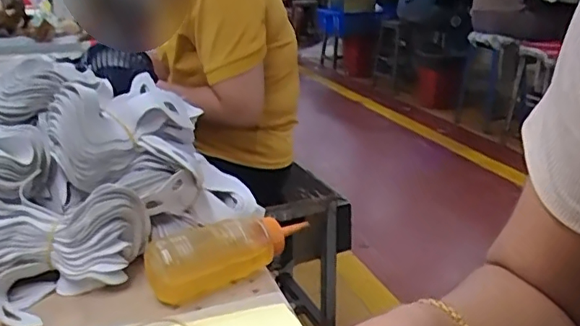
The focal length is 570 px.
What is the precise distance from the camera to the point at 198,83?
106.0 cm

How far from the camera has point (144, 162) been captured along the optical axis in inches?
19.84

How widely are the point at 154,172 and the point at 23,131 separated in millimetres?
120

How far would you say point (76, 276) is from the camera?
1.486 feet

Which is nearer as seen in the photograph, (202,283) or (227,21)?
(202,283)

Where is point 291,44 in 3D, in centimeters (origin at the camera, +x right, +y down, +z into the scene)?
(0.3, -23.7, 114.3)

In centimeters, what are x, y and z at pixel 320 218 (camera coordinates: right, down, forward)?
(6.7, 12.2, 126.7)

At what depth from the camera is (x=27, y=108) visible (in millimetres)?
530

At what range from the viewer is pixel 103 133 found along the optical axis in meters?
0.484

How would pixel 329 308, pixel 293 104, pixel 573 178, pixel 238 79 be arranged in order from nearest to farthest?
1. pixel 573 178
2. pixel 238 79
3. pixel 293 104
4. pixel 329 308

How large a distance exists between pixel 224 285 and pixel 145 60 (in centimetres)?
58.5

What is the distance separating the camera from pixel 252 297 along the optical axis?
46.1 centimetres

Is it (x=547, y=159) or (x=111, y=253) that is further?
(x=111, y=253)

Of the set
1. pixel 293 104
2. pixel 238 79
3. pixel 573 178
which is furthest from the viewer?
pixel 293 104

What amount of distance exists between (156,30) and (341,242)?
0.637 m

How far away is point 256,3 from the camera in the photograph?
1.026 metres

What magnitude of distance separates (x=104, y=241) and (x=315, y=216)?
0.829 metres

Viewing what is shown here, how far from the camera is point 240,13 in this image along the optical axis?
1.010 m

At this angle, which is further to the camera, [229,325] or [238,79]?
[238,79]

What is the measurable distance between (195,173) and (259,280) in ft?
0.366

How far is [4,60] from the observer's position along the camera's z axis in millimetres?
1609

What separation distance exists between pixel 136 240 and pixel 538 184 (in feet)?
1.064

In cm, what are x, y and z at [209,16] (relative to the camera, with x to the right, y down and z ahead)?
(-13.9, -25.3, 98.6)
